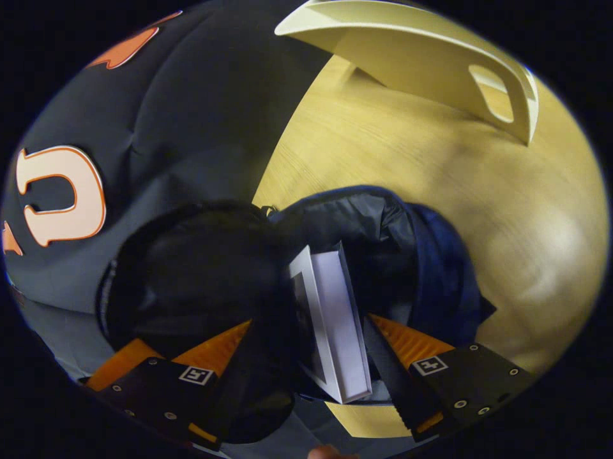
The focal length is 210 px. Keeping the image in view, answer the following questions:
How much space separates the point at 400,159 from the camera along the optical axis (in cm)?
21.5

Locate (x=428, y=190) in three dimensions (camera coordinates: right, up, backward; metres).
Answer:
(0.133, 0.049, -0.191)

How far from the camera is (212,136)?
1.052 ft

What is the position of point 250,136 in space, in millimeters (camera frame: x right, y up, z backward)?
(-114, 219, -372)

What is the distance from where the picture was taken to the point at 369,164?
251mm

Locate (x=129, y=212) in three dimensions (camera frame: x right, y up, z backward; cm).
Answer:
(-37.5, 4.5, -31.0)

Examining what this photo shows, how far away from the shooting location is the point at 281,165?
416 mm

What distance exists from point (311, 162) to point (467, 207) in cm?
26.3

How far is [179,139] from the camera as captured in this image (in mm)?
282

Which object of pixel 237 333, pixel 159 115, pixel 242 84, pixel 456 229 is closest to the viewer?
pixel 237 333

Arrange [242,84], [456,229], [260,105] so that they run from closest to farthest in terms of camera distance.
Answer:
[456,229] → [242,84] → [260,105]

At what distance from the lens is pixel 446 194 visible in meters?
0.17

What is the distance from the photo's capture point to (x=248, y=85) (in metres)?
0.27

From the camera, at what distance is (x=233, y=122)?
324 mm

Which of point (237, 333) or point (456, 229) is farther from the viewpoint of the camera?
point (456, 229)

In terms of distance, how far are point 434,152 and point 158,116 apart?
1.329ft

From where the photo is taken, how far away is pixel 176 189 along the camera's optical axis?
35.9cm

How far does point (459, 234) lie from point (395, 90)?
229 millimetres

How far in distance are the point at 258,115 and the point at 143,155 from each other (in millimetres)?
241

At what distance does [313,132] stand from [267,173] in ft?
0.56

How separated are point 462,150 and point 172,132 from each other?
425mm

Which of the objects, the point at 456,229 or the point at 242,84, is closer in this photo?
the point at 456,229

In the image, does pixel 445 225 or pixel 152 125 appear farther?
pixel 152 125
